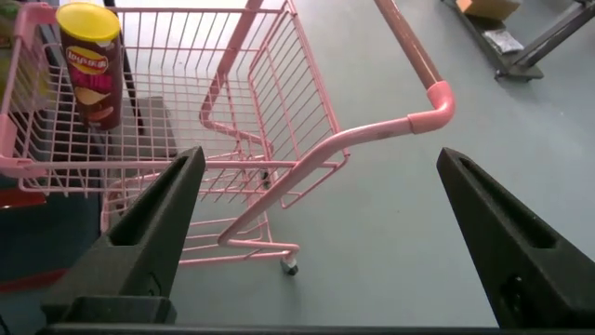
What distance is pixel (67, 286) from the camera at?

~6.7 cm

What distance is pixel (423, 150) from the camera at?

~162.2 cm

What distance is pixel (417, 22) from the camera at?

~224.0 cm

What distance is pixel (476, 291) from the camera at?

~130.9 cm

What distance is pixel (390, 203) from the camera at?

~139.0 cm

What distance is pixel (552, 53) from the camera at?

~265.4 cm

